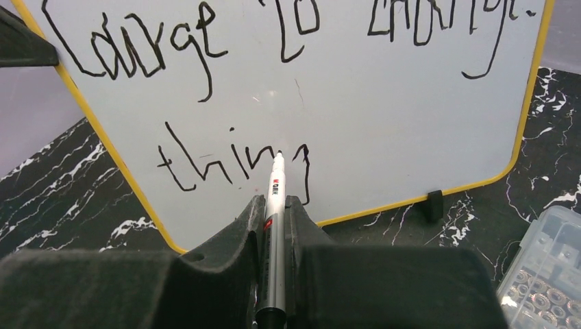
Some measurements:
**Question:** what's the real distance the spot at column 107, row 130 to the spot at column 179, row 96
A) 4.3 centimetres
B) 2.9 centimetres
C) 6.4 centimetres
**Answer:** C)

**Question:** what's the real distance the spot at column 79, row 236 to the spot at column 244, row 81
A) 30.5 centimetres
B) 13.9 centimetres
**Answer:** A)

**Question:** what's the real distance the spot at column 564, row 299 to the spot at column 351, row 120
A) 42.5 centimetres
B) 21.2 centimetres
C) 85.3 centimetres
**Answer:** B)

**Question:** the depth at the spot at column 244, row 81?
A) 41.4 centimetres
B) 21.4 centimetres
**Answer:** B)

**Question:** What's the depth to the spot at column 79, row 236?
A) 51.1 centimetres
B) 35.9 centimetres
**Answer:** B)

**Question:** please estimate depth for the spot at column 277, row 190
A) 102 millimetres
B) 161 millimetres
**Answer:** B)

